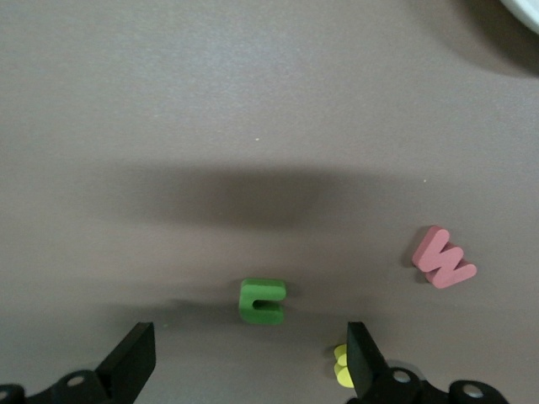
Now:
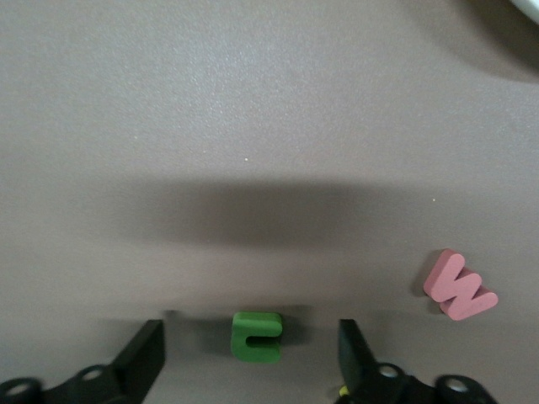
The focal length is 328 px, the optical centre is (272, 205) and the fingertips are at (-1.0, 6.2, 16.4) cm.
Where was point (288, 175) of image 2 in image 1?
[295, 154]
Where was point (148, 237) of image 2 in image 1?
[153, 219]
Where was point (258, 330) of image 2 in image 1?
[264, 294]
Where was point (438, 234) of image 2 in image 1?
[427, 212]
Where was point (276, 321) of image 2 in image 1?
[280, 286]
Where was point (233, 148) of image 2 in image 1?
[245, 128]
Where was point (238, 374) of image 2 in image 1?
[244, 335]
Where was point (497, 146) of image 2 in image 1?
[483, 133]
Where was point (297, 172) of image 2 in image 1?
[303, 152]
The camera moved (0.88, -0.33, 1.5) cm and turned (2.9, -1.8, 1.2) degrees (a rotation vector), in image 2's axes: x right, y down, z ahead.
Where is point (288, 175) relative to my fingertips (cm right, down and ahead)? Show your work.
Match in image 1: (295, 154)
Lens distortion: small
With the camera's turn undone = (295, 154) rotated by (-2.9, 1.8, -1.2) degrees = (304, 170)
Parallax in x = 304 - 288 = 16 px
Pixels from centre = 304 - 272 = 32 px
Depth = (focal length * move right - pixels from centre * move ahead) / parallax = (328 * 0.88 - 32 * 1.5) / 16 = (288.64 - 48) / 16 = 240.64 / 16 = 15.0 cm
Right of the camera = (x - centre x) * depth / focal length = (288 - 272) * 15.0 / 328 = 0.7 cm
Down from the camera = (y - centre y) * depth / focal length = (175 - 205) * 15.0 / 328 = -1.4 cm
Offset = (right, down, depth) - fingertips = (0.7, -1.4, 15.0) - (-1.0, 6.2, 16.4) = (1.7, -7.6, -1.4) cm
Between the fingers? no
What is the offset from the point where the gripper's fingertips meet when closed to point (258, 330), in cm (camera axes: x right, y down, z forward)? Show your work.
Match in image 1: (264, 294)
Lens distortion: small
With the camera's turn undone = (264, 294) rotated by (-2.9, 1.8, -1.2) degrees = (276, 312)
Parallax in x = 276 - 258 = 18 px
Pixels from centre = 276 - 272 = 4 px
Depth = (focal length * move right - pixels from centre * move ahead) / parallax = (328 * 0.88 - 4 * 1.5) / 18 = (288.64 - 6) / 18 = 282.64 / 18 = 15.7 cm
Right of the camera = (x - centre x) * depth / focal length = (258 - 272) * 15.7 / 328 = -0.7 cm
Down from the camera = (y - centre y) * depth / focal length = (330 - 205) * 15.7 / 328 = 6.0 cm
Offset = (right, down, depth) - fingertips = (-0.7, 6.0, 15.7) - (-1.0, 6.2, 16.4) = (0.3, -0.2, -0.7) cm
Between the fingers? yes
